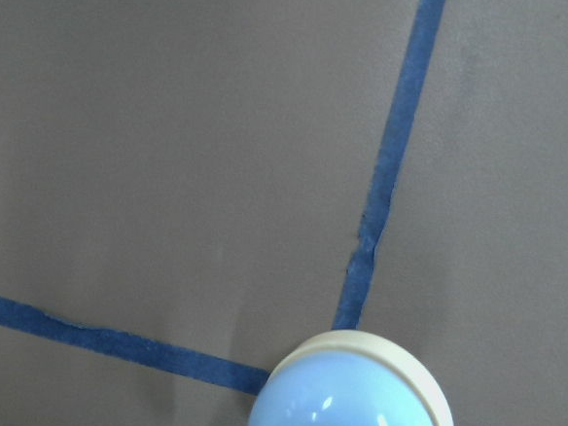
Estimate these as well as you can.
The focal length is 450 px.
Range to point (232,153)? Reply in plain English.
The camera sees point (232,153) at a depth of 17 centimetres.

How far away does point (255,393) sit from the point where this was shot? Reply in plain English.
Point (255,393) is at a depth of 17 centimetres.

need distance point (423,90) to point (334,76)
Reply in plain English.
The 3D distance between point (423,90) and point (334,76) comes to 4 centimetres.

